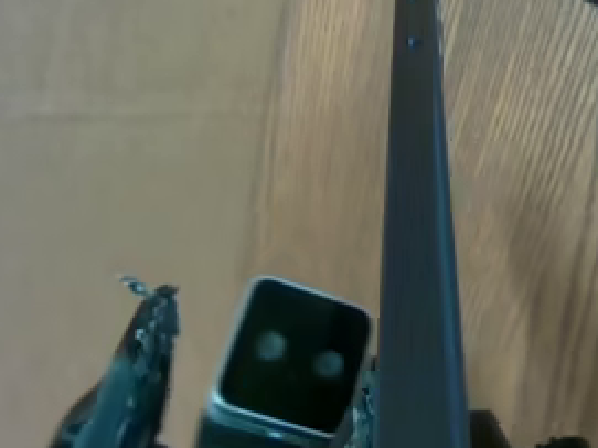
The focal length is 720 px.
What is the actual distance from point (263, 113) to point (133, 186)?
0.328ft

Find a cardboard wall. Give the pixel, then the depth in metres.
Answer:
(12, 9), 0.410 metres

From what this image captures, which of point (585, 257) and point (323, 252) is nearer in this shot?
point (585, 257)

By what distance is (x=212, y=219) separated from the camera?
546 mm

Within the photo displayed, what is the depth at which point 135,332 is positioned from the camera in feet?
0.389

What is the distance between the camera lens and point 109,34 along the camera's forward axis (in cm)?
44.1

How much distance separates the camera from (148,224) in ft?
1.710

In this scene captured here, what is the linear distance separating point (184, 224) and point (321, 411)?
0.337 meters

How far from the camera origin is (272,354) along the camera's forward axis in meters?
0.221

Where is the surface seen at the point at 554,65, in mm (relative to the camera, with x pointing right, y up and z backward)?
(115, 72, -306)

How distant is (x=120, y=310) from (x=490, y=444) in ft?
1.607

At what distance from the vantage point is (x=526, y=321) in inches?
13.50

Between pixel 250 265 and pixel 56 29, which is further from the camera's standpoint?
pixel 250 265

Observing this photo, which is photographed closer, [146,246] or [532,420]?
[532,420]

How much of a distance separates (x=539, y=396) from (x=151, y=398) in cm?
26.4

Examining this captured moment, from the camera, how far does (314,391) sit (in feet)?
0.713

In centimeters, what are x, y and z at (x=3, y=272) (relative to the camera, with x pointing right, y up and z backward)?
(-17.7, -2.9, -48.6)

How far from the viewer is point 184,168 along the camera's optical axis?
51.2 cm
